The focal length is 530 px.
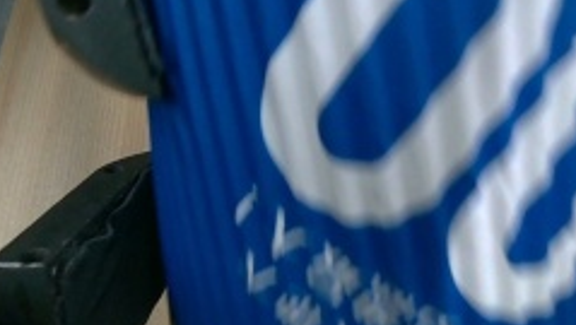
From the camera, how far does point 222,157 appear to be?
0.217 ft

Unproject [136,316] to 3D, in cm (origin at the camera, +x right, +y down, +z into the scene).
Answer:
(-2.2, 2.3, 8.2)

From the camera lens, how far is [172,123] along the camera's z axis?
2.80 inches

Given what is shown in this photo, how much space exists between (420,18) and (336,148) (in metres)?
0.017

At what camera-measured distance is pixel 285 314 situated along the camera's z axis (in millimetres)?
69

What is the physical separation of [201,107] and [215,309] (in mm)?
29

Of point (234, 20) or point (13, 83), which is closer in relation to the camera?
point (234, 20)

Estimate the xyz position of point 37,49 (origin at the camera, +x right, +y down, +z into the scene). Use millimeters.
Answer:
(-102, -47, 223)

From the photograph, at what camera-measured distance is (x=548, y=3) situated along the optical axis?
5.3 centimetres

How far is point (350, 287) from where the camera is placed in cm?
6.5

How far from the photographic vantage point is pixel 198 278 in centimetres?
7.7

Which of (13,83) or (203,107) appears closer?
(203,107)

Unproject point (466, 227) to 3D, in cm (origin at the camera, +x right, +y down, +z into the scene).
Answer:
(2.1, 0.8, 6.1)

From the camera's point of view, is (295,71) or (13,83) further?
(13,83)

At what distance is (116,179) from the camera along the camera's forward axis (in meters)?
0.086

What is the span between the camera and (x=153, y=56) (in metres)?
0.066

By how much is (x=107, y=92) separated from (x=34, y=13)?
58 millimetres

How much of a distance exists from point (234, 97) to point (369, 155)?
17 millimetres

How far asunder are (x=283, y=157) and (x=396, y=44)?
1.9 centimetres

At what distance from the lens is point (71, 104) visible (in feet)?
0.686
